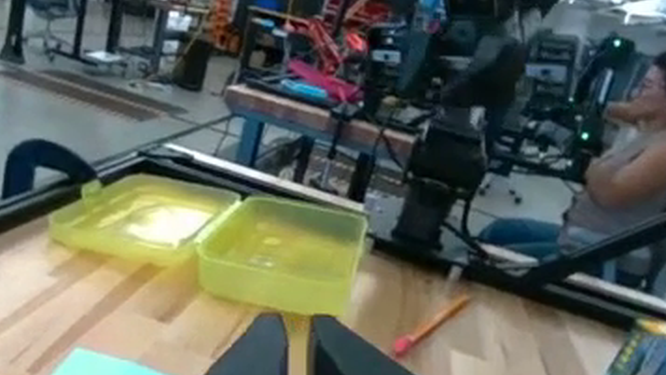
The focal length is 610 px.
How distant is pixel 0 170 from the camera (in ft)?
9.710

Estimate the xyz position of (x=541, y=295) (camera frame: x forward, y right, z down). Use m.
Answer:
(0.745, 0.244, 0.130)

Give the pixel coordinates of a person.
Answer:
(659, 142)

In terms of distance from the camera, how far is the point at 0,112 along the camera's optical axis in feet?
12.611

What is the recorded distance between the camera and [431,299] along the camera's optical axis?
2.145 ft

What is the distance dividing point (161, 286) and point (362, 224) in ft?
0.858

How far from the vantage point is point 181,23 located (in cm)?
539.4

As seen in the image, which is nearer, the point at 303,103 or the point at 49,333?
the point at 49,333

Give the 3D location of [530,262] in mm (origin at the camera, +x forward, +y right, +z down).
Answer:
(775, 239, 93)

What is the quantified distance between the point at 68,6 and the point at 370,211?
5222 millimetres

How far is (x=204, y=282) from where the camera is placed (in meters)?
0.509

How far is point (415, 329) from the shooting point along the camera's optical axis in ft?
1.868

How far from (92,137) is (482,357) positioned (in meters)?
3.771

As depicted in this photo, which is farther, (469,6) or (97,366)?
(469,6)

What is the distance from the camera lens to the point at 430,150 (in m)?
0.723

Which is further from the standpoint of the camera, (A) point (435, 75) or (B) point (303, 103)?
(B) point (303, 103)

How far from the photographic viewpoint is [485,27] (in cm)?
59.2

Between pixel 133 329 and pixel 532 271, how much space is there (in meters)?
0.498
